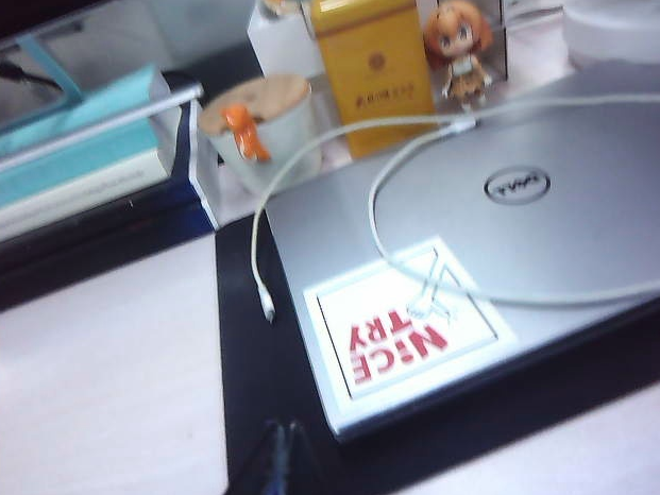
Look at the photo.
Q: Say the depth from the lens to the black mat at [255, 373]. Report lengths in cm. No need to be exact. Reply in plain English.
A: The range from the camera to the black mat at [255, 373] is 29 centimeters.
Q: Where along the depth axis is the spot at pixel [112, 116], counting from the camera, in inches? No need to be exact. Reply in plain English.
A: The spot at pixel [112, 116] sits 17 inches from the camera.
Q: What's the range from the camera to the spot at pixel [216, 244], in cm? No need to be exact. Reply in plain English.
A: The distance between the lens and the spot at pixel [216, 244] is 42 centimeters.
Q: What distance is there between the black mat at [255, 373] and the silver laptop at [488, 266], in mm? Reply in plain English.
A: The distance from the black mat at [255, 373] to the silver laptop at [488, 266] is 150 millimeters.
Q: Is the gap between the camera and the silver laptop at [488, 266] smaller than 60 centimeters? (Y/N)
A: Y
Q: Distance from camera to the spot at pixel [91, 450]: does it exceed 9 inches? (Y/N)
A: Y
